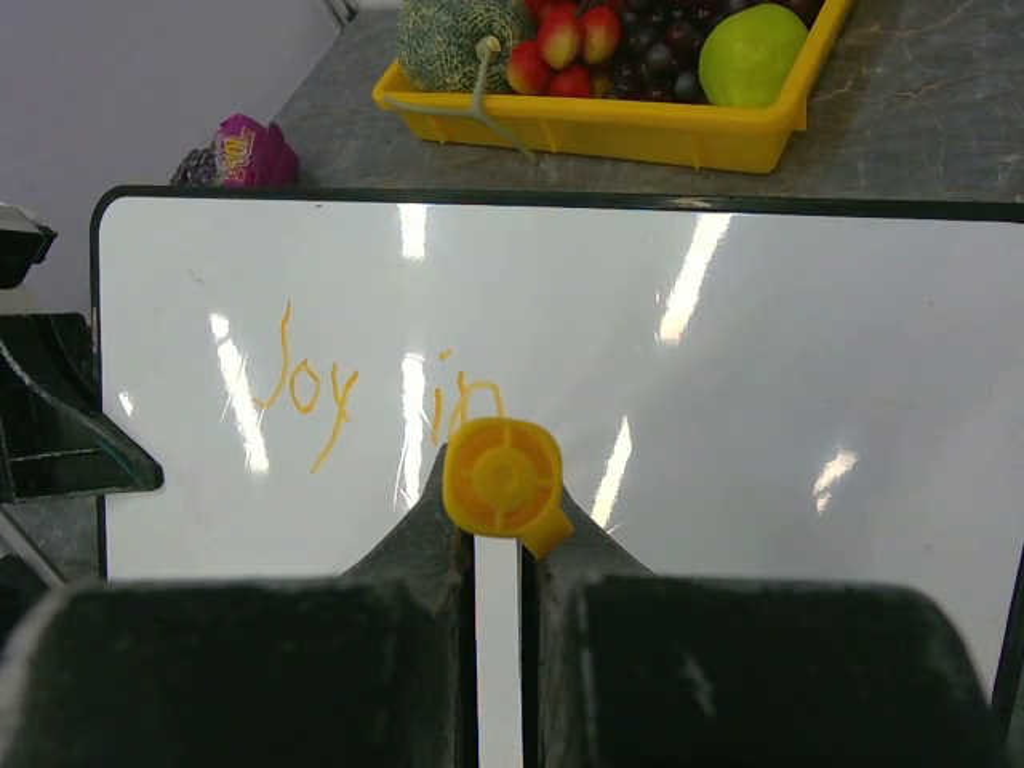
Say how far the yellow cap at 503,463 is from the whiteboard at 776,396. Use inches. No need to be exact. Don't use digits.
Six inches
Estimate how far from the lens the whiteboard at 776,396 is. Use inches. No need to be exact. Don't use digits.
Eight inches
